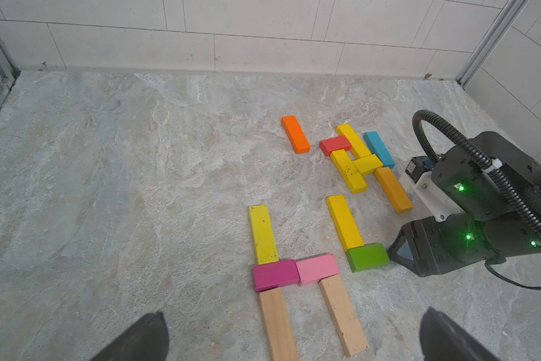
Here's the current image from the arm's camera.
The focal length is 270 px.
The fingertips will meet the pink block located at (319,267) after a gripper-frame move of 0.03m to the right, 0.20m down and 0.22m forward.
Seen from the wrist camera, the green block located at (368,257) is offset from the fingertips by 0.11m to the right.
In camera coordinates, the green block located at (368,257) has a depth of 0.40m.
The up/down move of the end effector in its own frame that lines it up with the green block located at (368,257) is 0.21m down.
